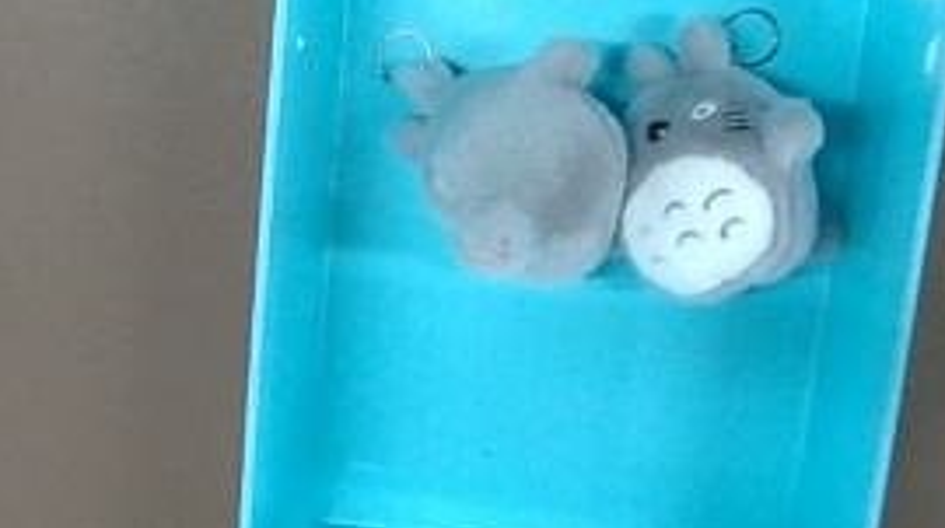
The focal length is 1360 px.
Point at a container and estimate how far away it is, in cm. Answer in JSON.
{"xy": [568, 421], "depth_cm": 61.3}
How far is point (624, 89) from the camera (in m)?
0.583
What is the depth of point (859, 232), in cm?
55.9
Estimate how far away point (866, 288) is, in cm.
54.6
